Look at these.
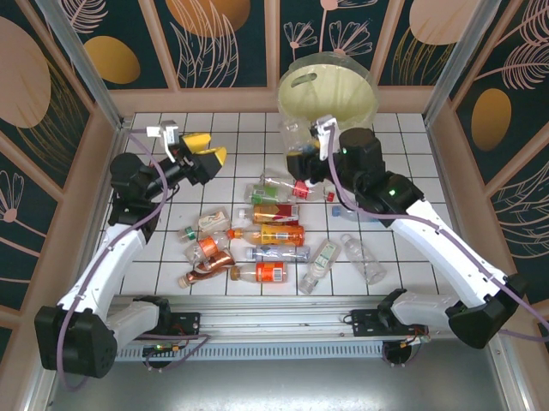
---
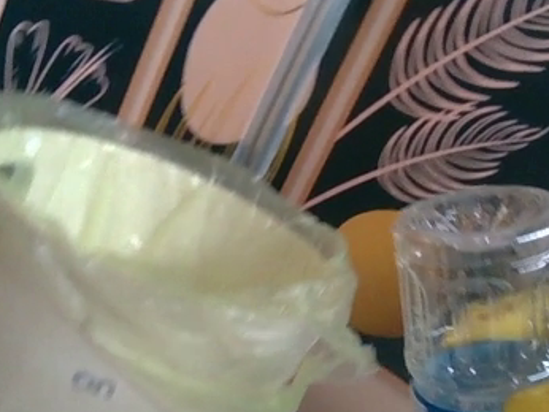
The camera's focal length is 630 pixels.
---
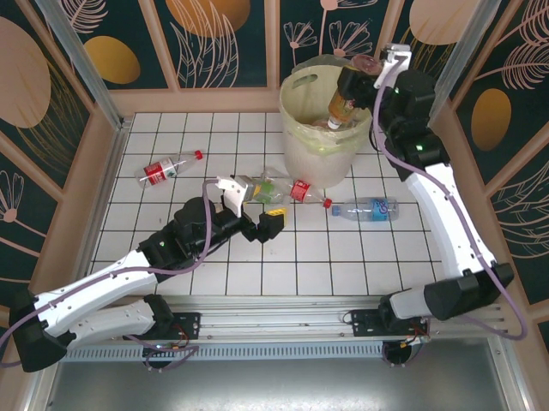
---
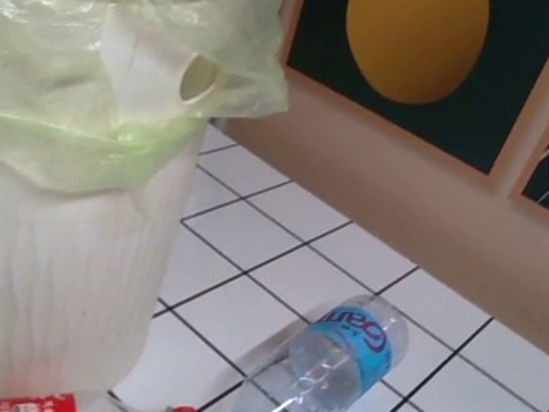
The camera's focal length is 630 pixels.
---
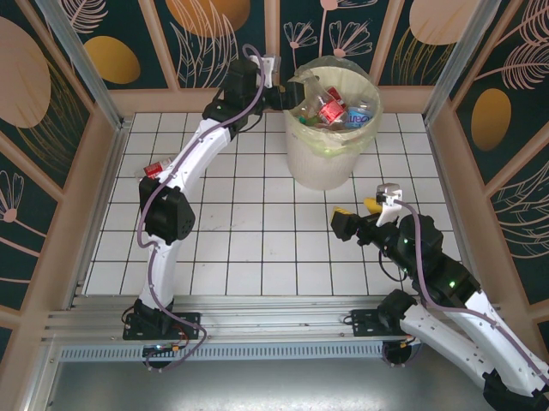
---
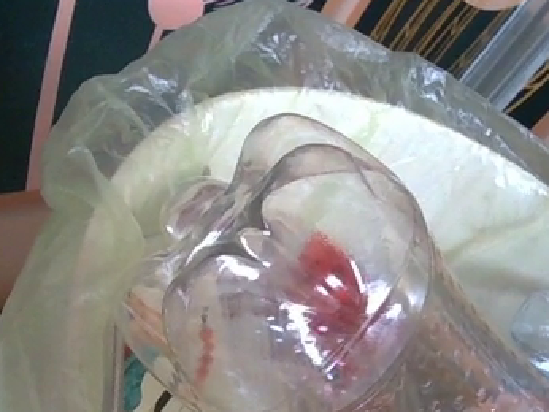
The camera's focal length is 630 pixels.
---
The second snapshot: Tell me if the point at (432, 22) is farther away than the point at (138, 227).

yes

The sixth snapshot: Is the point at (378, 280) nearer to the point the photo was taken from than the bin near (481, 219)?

yes

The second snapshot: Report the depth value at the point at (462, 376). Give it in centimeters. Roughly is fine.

23 cm

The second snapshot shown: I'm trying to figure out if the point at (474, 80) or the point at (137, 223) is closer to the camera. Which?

the point at (137, 223)

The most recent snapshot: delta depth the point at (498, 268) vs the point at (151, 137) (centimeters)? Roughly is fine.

11 cm

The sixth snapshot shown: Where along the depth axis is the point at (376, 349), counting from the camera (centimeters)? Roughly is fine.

15 cm

